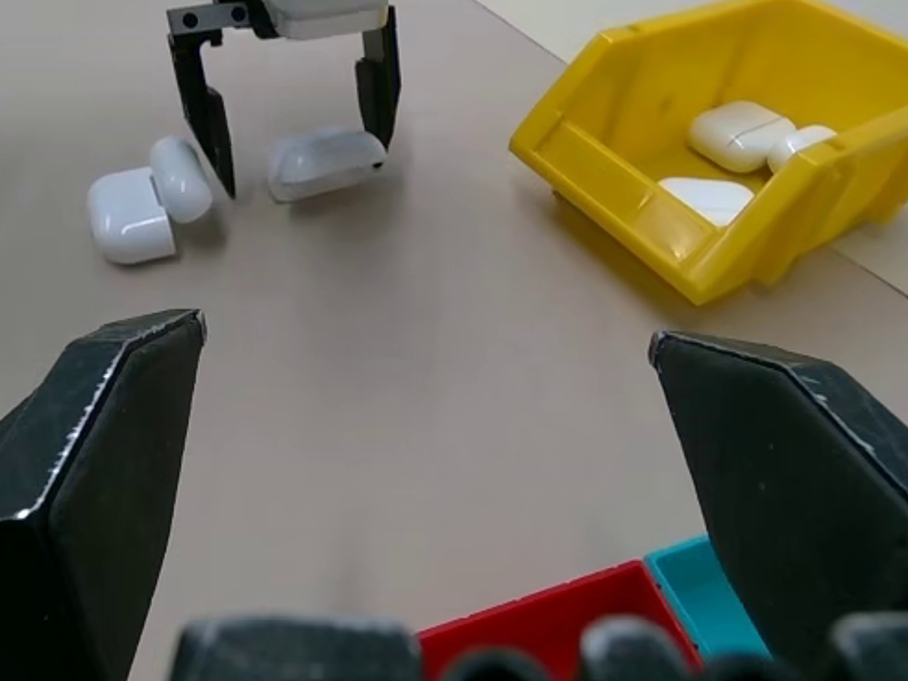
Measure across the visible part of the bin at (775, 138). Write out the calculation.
Real size ≈ 14.1 cm
Endpoints: (635, 24), (878, 221)
Size in the image = sqrt((878 - 635)^2 + (221 - 24)^2) = 313 px
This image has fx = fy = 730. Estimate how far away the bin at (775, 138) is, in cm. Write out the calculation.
Distance = focal length * real size / size in the image = 730 * 14.1 / 313 = 32.9 cm
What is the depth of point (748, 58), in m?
0.37
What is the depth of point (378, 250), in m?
0.31
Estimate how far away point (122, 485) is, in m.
0.07
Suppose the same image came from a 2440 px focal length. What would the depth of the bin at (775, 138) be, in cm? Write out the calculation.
Distance = focal length * real size / size in the image = 2440 * 14.1 / 313 = 109.9 cm
